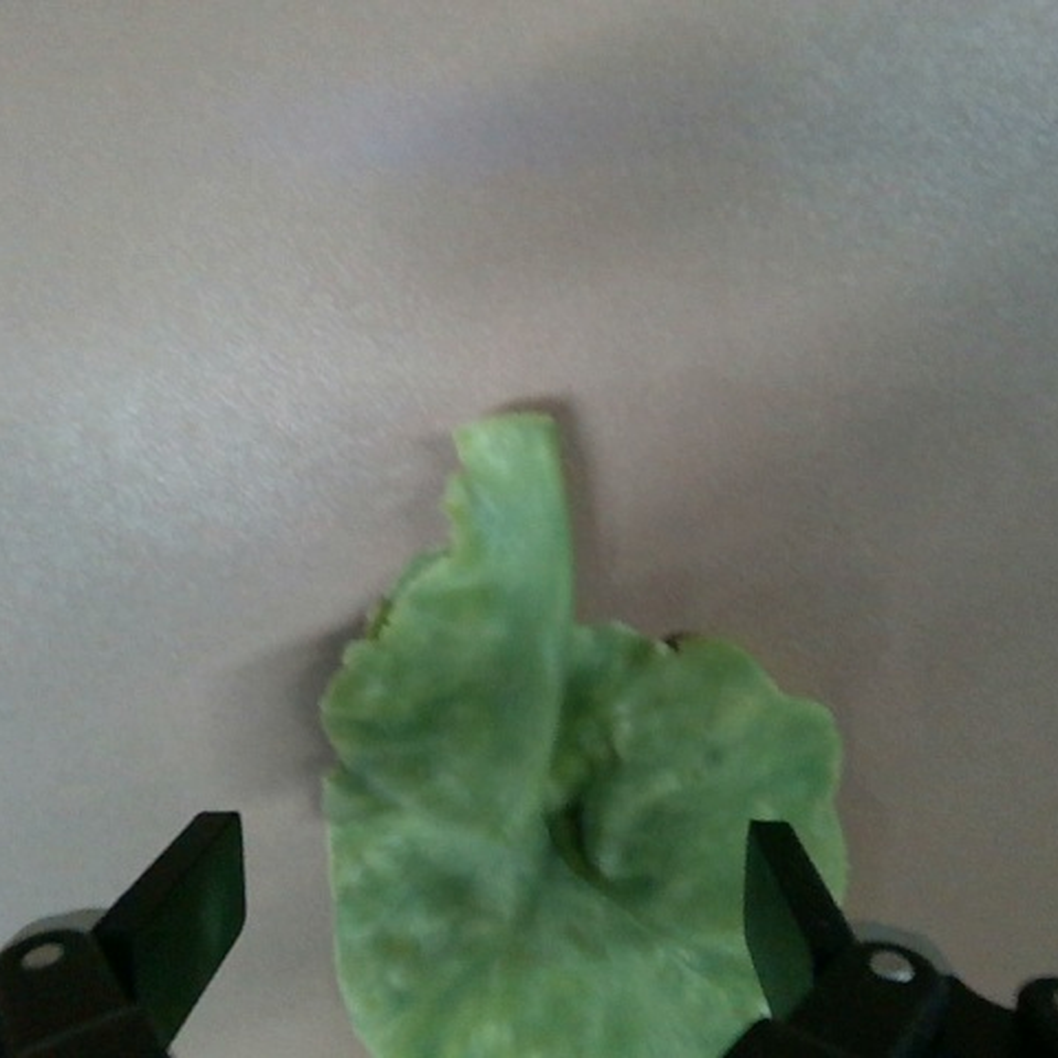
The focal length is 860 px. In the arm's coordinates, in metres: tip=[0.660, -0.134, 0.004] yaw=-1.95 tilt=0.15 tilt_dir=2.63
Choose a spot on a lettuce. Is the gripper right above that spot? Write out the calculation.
Lettuce: pixel (554, 805)
Going straight down, the gripper lands at: (495, 861)
Offset right in the image: about 0.012 m
Offset up in the image: about 0.010 m
Image right, in the arm's axes = (cos(yaw), sin(yaw)) = (cos(-1.95), sin(-1.95)) = (-0.370, -0.929)
Image up, in the arm's axes = (-sin(yaw), cos(yaw)) = (0.929, -0.370)
Move = offset right * image right + offset up * image up = 0.012 * (-0.370, -0.929) + 0.010 * (0.929, -0.370) = (0.005, -0.015) m
New position = tip + move = (0.660, -0.134) + (0.005, -0.015) = (0.665, -0.149) m
Length of the move = sqrt(0.005^2 + (-0.015)^2) = 0.016 m
Lined up (within 0.02 m)? 0.016 < 0.02, so yes
